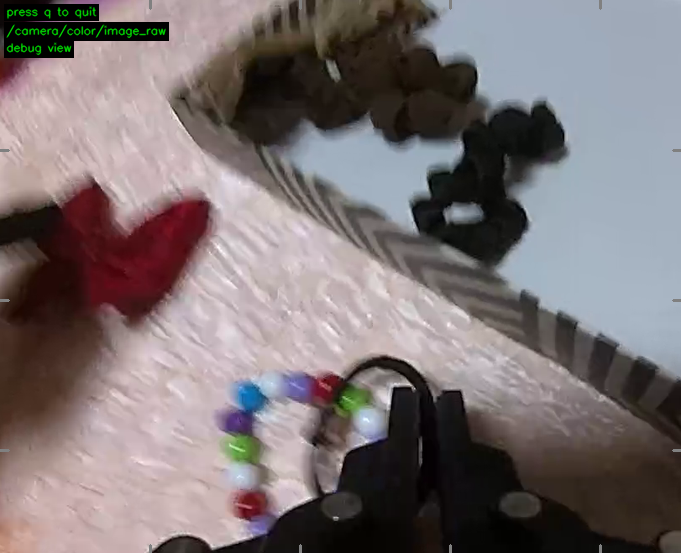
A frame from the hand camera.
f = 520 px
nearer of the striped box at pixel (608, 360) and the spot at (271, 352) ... the striped box at pixel (608, 360)
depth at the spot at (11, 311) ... 20.4 centimeters
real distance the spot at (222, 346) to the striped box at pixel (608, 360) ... 12.7 centimeters
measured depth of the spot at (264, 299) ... 18.4 centimeters
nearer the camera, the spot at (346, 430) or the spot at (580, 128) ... the spot at (346, 430)
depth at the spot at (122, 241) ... 21.0 centimeters
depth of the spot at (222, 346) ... 17.9 centimeters
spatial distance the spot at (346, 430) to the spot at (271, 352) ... 4.0 centimeters
